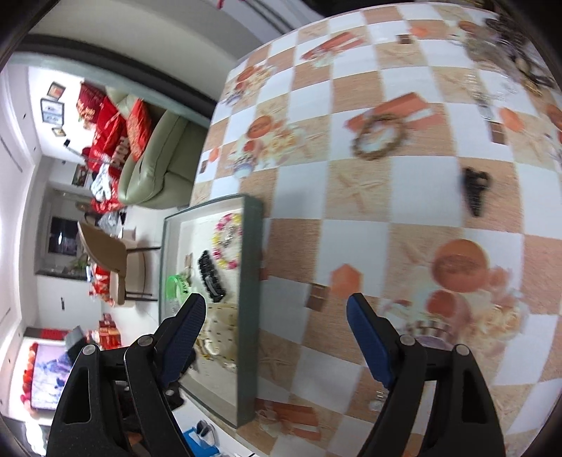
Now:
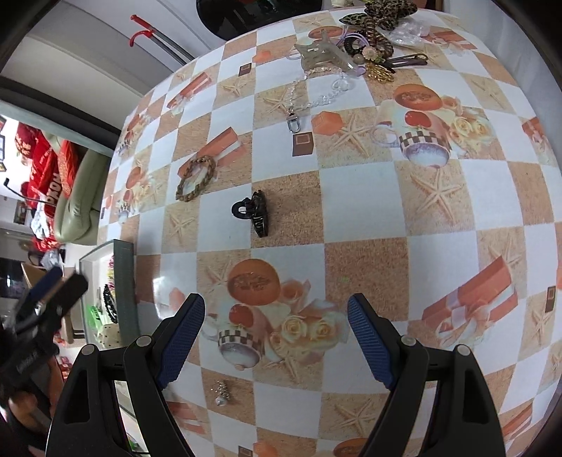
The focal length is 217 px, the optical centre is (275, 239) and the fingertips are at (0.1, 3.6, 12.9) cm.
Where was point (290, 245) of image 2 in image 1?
[499, 231]
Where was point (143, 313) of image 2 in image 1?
[272, 294]
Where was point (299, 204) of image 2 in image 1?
[505, 191]
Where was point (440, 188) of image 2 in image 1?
out of view
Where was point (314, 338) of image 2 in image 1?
[503, 328]
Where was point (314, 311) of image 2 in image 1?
[509, 301]
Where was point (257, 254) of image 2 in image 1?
[469, 235]
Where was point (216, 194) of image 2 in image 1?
[415, 159]
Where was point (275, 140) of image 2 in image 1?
[469, 120]
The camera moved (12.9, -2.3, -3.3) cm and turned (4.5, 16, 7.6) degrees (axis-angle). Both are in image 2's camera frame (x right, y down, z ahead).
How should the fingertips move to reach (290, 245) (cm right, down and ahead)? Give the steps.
Match in image 1: (499, 231)
Lens distortion: too large to triangulate
Depth: about 17.9 cm
Right of the camera = (x - centre x) * depth / focal length = (290 - 275) * 17.9 / 217 = 1.2 cm
Down from the camera = (y - centre y) * depth / focal length = (245 - 239) * 17.9 / 217 = 0.5 cm
Offset = (right, down, depth) - fingertips = (1.2, 0.5, 17.9) - (0.1, 3.6, 12.9) = (1.1, -3.1, 5.0) cm
Between the fingers? no
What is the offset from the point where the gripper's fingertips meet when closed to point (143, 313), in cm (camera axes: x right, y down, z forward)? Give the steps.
Match in image 1: (272, 294)
Lens distortion: too large to triangulate
Depth: about 25.0 cm
Right of the camera: about -18.5 cm
Down from the camera: about 10.4 cm
Offset = (right, down, depth) - fingertips = (-18.5, 10.4, 25.0) - (0.1, 3.6, 12.9) = (-18.6, 6.8, 12.1) cm
Between the fingers? no
